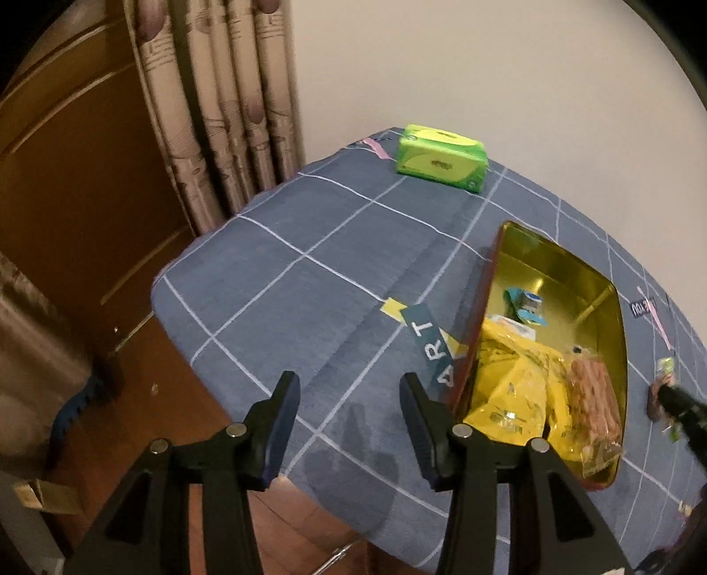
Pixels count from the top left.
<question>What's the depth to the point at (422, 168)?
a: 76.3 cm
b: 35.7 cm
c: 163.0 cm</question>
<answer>b</answer>
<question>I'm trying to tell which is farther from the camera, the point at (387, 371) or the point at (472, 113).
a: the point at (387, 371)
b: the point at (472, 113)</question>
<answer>b</answer>
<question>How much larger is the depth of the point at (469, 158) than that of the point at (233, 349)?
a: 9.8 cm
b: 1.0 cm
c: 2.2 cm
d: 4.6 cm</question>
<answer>a</answer>
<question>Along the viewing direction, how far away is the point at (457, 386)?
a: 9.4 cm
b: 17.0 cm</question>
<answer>b</answer>
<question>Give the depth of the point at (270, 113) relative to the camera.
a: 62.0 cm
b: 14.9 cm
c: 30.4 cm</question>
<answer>a</answer>
